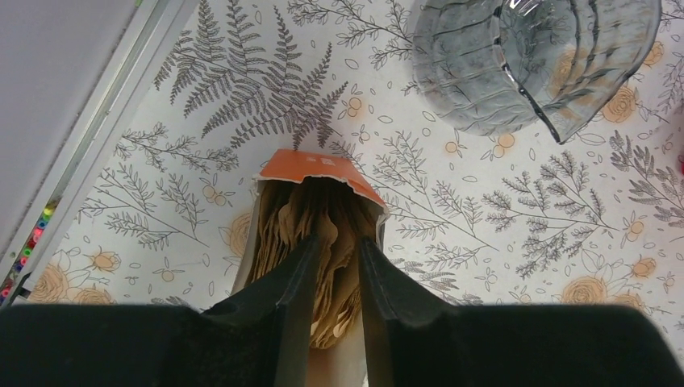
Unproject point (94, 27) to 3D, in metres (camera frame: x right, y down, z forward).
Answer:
(-0.193, -0.132, 0.267)

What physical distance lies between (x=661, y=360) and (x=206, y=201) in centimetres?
26.2

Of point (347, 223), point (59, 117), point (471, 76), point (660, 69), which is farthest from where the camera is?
point (59, 117)

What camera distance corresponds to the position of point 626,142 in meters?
0.264

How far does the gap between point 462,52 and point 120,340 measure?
197 millimetres

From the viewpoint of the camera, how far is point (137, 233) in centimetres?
26.0

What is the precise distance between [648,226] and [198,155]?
360 millimetres

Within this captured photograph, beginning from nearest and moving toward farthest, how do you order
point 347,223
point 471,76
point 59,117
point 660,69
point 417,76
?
point 347,223 → point 471,76 → point 417,76 → point 660,69 → point 59,117

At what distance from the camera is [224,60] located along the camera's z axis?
23.6cm

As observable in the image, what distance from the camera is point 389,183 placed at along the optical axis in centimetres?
26.2

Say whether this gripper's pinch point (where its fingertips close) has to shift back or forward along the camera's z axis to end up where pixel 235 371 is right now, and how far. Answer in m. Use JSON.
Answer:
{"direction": "back", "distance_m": 0.098}

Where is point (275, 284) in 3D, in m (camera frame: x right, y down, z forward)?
(-0.018, 0.023, 0.090)

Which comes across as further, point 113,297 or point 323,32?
point 113,297

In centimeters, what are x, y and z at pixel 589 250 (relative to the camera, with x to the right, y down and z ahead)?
(20.3, 4.4, 28.4)

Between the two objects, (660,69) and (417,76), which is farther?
(660,69)

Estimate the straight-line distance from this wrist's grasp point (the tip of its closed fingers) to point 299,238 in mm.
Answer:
19

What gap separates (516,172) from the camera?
265mm

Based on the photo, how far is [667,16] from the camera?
245 millimetres

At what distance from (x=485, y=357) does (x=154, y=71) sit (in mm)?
269

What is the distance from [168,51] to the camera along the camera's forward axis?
233 mm

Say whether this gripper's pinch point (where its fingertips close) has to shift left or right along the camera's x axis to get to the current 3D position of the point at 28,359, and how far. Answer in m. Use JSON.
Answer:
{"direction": "left", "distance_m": 0.026}

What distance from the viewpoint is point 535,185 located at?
0.268m

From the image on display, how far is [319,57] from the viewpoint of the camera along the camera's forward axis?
0.784 feet

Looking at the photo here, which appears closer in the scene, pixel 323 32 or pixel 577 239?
pixel 323 32

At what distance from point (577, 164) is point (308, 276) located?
25.0 centimetres

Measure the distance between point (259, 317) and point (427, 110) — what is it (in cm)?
21.9

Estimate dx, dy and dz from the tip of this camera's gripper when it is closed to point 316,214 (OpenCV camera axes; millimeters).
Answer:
(-10, -11, 12)
